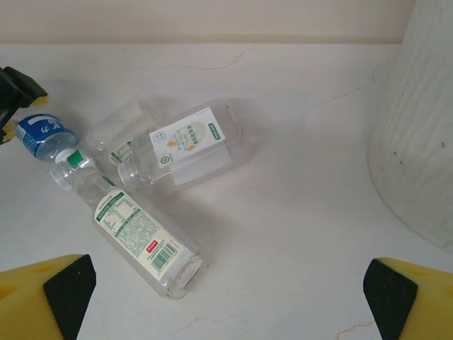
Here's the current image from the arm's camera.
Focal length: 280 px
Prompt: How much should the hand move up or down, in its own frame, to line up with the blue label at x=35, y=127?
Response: You'd move 1.9 in down.

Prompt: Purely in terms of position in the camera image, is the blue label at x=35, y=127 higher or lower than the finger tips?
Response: The blue label at x=35, y=127 is higher in the camera image.

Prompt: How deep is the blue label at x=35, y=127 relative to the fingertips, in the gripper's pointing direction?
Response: Around 11.8 in to go.

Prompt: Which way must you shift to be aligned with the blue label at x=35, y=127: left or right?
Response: Easy: left.

